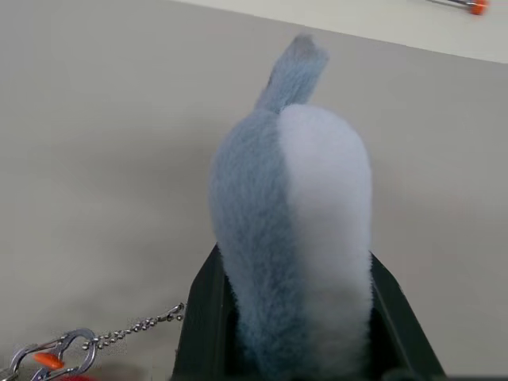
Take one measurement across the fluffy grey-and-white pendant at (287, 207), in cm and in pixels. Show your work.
Physical span: about 3.4 cm
Endpoints: (210, 207), (371, 207)
Apparent span = 371 - 210 = 161 px
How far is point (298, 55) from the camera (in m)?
0.078
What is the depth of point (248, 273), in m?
0.061
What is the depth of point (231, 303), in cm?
6.5
